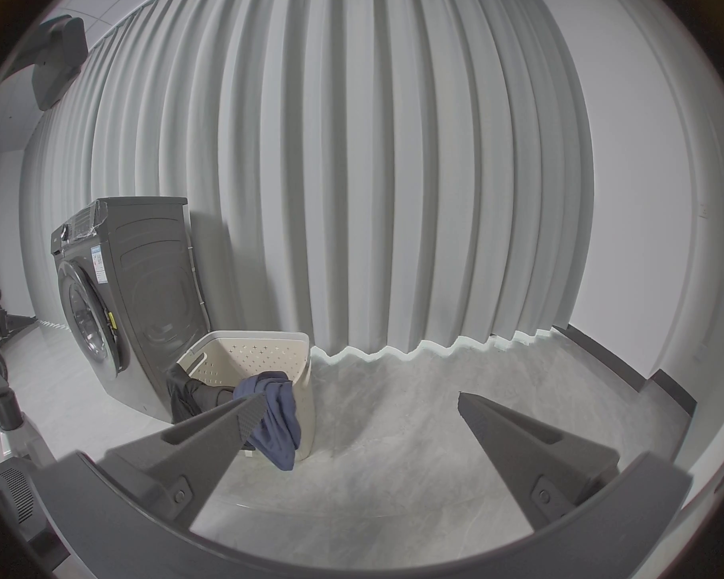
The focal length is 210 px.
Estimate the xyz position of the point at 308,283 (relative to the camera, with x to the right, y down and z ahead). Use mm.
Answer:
(-261, -29, 990)

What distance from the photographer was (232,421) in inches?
2.71

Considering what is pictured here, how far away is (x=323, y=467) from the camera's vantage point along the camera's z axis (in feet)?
1.70

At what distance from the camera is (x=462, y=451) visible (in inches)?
21.45

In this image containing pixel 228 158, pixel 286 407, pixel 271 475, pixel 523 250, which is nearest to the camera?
pixel 286 407

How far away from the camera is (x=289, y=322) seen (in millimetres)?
977

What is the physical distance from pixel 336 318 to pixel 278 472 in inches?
26.97

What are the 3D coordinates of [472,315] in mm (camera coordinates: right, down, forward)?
(622, 142, 1083)

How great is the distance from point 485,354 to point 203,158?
1766 millimetres

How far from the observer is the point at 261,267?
3.107 ft

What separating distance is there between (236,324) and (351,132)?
1118 mm

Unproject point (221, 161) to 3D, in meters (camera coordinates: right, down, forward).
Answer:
(-0.654, -0.601, 0.759)

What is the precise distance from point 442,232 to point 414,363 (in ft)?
2.18

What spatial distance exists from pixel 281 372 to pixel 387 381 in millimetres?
565

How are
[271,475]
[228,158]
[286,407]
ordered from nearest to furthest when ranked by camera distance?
[286,407], [271,475], [228,158]

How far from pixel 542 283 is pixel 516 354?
450mm

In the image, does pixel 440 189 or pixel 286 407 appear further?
pixel 440 189

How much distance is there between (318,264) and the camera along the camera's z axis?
2.999 ft

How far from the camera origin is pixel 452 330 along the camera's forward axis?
41.48 inches

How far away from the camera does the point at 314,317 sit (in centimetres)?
103.6

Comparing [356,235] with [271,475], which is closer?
[271,475]

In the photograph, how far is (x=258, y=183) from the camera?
0.83 metres

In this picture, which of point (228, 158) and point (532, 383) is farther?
point (532, 383)
